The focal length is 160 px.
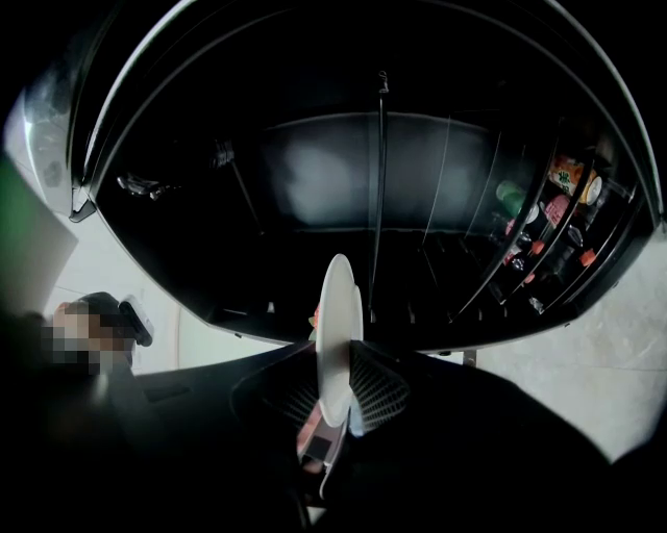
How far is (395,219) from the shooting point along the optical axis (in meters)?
0.392

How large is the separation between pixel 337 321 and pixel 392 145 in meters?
0.347

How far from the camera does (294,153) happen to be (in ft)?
0.977

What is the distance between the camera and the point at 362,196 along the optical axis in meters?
0.352

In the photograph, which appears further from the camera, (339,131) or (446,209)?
(446,209)

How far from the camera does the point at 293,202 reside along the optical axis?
388 mm

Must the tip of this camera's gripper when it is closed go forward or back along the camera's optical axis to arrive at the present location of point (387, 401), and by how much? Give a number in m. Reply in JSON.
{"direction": "back", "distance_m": 0.040}

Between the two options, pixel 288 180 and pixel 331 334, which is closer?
pixel 331 334

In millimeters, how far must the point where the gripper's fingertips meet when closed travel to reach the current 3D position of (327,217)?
348

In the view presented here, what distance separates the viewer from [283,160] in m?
0.311

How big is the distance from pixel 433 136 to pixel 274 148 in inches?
13.25

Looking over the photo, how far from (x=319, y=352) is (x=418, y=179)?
38.6 cm

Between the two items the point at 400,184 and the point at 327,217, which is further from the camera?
the point at 327,217

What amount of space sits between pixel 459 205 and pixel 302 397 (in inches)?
18.83

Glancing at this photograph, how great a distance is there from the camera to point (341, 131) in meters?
0.258

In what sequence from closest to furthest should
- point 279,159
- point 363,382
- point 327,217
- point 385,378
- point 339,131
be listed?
1. point 385,378
2. point 363,382
3. point 339,131
4. point 279,159
5. point 327,217

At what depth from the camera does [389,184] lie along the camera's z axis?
0.332 m

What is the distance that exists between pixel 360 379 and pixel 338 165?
0.366m

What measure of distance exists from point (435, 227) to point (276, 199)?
17.13 inches

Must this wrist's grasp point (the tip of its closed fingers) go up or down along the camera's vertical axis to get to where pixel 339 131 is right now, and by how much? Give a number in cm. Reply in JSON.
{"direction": "up", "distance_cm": 31.6}

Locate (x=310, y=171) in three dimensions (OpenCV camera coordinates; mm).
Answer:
(-61, -212, 326)

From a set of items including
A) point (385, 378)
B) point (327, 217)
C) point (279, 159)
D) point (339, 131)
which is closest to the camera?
point (385, 378)

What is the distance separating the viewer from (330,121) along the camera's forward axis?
9.62 inches

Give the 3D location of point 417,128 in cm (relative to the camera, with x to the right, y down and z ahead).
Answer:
(15.9, -26.9, 23.4)

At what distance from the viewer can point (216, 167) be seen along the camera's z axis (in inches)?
8.16

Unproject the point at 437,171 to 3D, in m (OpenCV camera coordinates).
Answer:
(0.224, -0.208, 0.288)

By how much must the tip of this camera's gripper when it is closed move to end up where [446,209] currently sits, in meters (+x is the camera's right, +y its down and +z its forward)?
(0.290, -0.194, 0.242)
